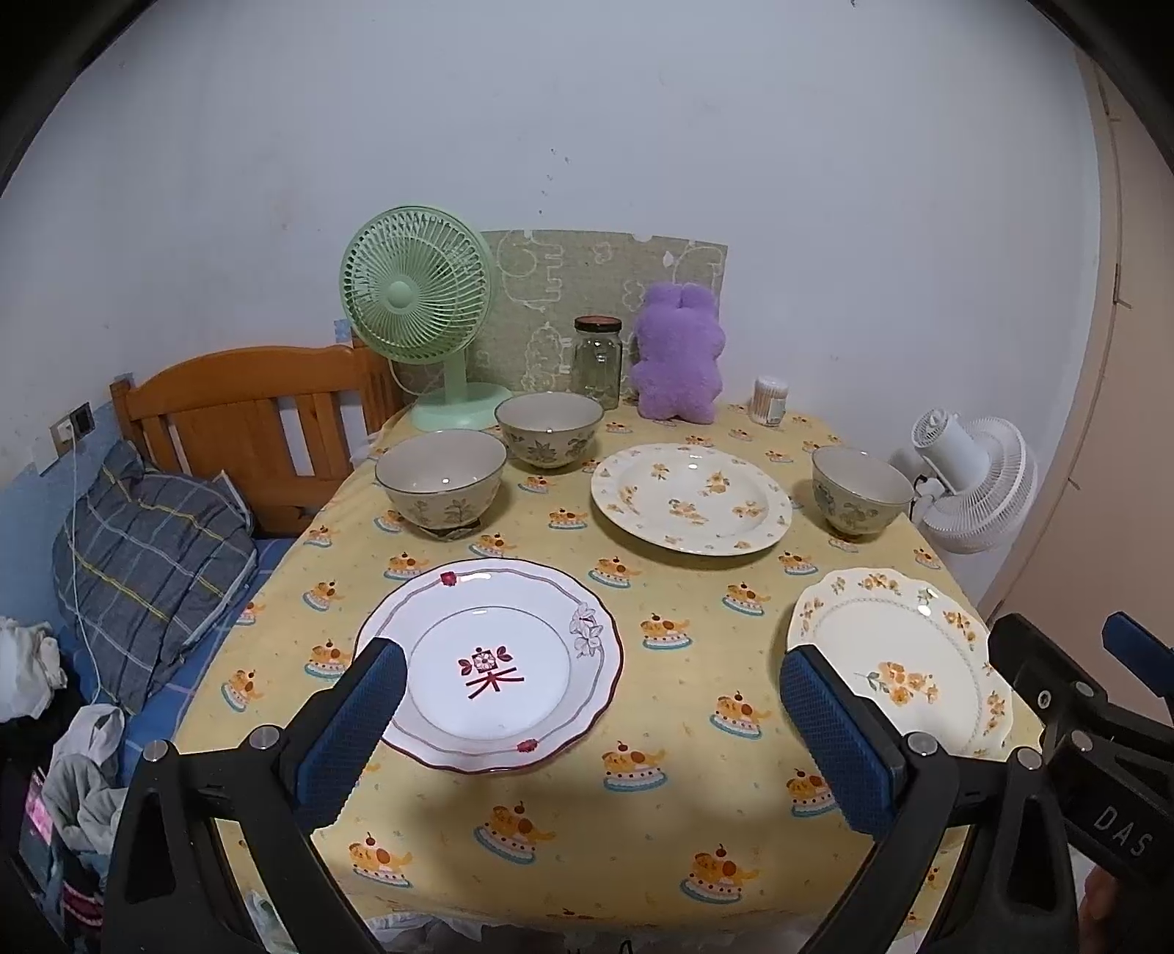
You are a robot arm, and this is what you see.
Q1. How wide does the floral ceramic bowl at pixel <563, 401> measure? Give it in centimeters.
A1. 10.0cm

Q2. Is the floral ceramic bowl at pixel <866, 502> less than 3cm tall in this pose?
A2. no

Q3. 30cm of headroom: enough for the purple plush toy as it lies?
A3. yes

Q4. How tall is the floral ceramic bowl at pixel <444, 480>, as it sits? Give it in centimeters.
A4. 6.9cm

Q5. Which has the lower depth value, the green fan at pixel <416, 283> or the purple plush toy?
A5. the green fan

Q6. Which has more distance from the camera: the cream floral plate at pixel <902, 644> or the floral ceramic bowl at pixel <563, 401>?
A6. the floral ceramic bowl

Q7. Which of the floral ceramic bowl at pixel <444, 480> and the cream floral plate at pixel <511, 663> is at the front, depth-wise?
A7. the cream floral plate

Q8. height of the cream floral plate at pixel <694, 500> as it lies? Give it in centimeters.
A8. 3.3cm

